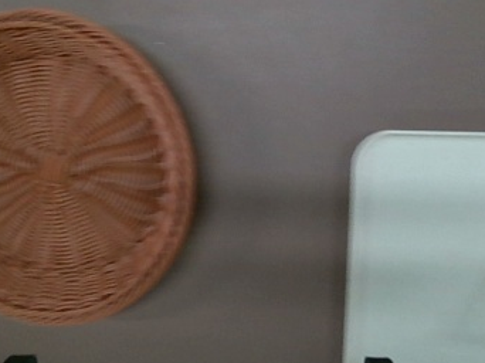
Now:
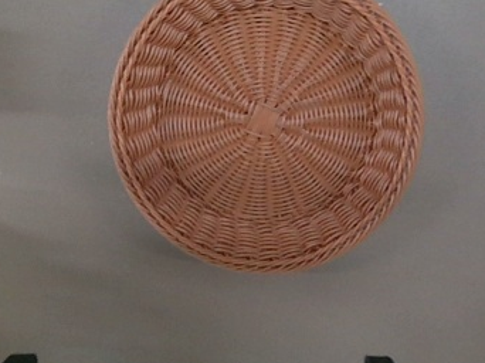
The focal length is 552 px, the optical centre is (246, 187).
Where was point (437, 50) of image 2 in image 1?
[222, 85]
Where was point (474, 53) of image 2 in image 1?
[260, 85]
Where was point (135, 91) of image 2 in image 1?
out of view
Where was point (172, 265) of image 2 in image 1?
out of view
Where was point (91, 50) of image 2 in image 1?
out of view
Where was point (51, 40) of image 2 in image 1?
out of view
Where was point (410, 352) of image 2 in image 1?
out of view
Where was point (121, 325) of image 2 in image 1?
out of view
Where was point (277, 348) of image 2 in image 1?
out of view
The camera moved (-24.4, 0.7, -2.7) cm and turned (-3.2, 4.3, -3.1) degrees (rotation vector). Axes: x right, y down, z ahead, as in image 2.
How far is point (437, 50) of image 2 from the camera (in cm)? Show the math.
Match in image 1: (222, 85)
Lens distortion: small
With the camera's turn undone = (222, 85) rotated by (3.2, -4.3, 3.1) degrees = (186, 50)
Parallax in x = 186 - 437 = -251 px
Pixels from centre = 186 - 246 = -60 px
Depth = (focal length · move right - pixels from centre · move ahead) / parallax = (552 · (-24.4) - (-60) · (-2.7)) / (-251) = (-13468.8 - 162) / (-251) = -13630.8 / (-251) = 54.3 cm
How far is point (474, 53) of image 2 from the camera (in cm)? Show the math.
Match in image 1: (260, 85)
Lens distortion: small
With the camera's turn undone = (260, 85) rotated by (3.2, -4.3, 3.1) degrees = (225, 52)
Parallax in x = 225 - 474 = -249 px
Pixels from centre = 225 - 246 = -21 px
Depth = (focal length · move right - pixels from centre · move ahead) / parallax = (552 · (-24.4) - (-21) · (-2.7)) / (-249) = (-13468.8 - 56.7) / (-249) = -13525.5 / (-249) = 54.3 cm
